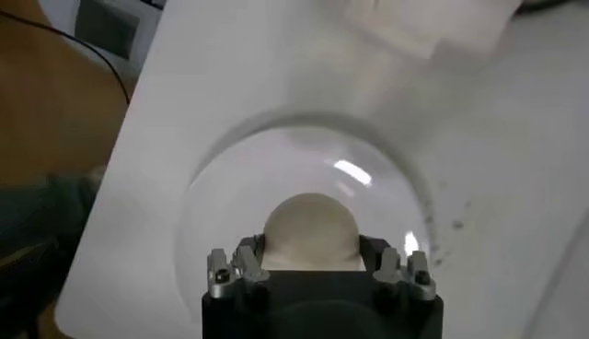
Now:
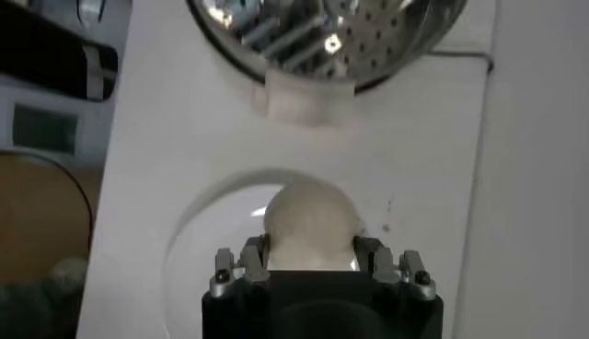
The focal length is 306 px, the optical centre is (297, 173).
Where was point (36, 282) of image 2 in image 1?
[74, 179]
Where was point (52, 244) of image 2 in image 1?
[95, 148]
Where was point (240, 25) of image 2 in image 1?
out of view
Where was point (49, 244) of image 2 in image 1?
[92, 147]
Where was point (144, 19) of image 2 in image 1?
out of view
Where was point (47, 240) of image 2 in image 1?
[91, 143]
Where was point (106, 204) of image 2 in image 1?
[138, 105]
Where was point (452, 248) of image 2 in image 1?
[534, 271]
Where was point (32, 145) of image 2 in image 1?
[91, 41]
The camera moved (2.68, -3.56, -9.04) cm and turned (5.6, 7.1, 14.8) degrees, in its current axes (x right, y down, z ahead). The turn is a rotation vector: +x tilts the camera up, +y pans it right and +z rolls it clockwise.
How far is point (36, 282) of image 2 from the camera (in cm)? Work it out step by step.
Match in image 1: (74, 179)
Lens distortion: small
With the camera's turn undone = (74, 179) rotated by (-5.6, -7.1, -14.8) degrees = (20, 281)
Parallax in x = 20 − 36 = -16 px
Pixels from centre = 20 − 297 = -277 px
Depth = (focal length × move right − pixels from centre × move ahead) ÷ parallax = (306 × 2.68 − (-277) × (-9.04)) ÷ (-16) = (820.08 − 2504.08) ÷ (-16) = -1684 ÷ (-16) = 105.2 cm
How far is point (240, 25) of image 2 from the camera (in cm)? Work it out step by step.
Match in image 1: out of view, so can't triangulate
Depth ≈ 32.2 cm
